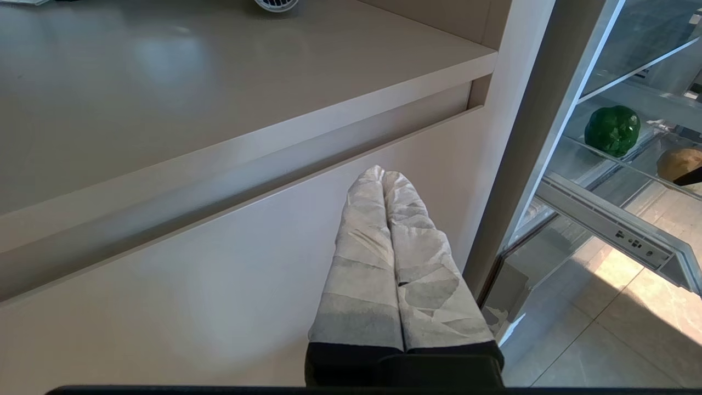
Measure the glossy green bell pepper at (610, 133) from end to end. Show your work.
Real size ≈ 8.1 cm
Edge pixels: (603, 151), (623, 106)
Size in the image = √((623 - 603)² + (151 - 106)²) = 49 px
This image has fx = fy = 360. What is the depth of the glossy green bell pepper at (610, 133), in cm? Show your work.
Depth = focal length · real size / size in the image = 360 · 8.1 / 49 = 59.5 cm
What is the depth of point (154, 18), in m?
0.35
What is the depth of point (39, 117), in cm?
20.9
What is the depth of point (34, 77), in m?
0.24
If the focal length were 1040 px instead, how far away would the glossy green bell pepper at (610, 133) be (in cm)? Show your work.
Depth = focal length · real size / size in the image = 1040 · 8.1 / 49 = 171.9 cm
